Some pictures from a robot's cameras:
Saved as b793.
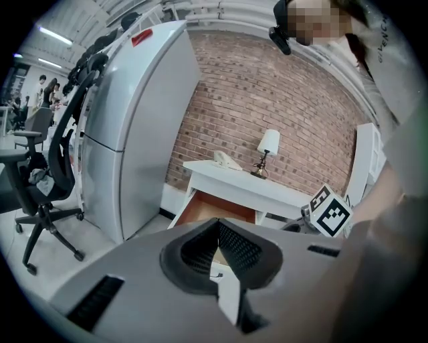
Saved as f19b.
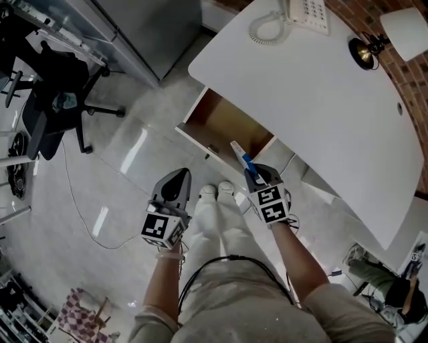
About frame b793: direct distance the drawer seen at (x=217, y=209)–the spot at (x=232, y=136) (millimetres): 637
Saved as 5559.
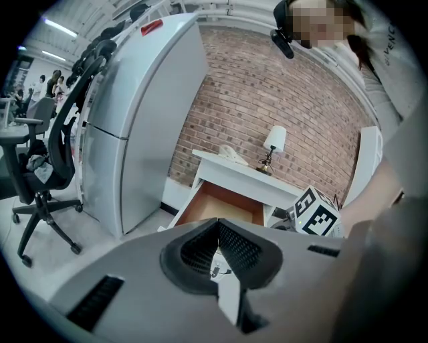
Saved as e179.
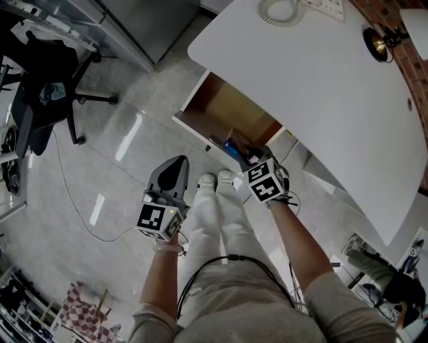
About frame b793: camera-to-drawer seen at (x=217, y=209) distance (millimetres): 485
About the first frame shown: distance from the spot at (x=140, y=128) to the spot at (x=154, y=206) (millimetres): 710
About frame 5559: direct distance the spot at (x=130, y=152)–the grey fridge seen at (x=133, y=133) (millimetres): 94
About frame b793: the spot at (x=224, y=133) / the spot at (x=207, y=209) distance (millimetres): 652
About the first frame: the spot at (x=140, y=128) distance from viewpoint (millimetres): 433
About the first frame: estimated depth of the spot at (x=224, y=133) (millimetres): 861
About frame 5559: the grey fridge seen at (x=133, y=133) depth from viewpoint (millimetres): 385
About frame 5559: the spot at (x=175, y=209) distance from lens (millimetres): 953
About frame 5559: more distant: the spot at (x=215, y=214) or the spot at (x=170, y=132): spot at (x=170, y=132)
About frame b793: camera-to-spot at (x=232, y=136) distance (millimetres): 856
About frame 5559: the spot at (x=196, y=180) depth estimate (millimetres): 367
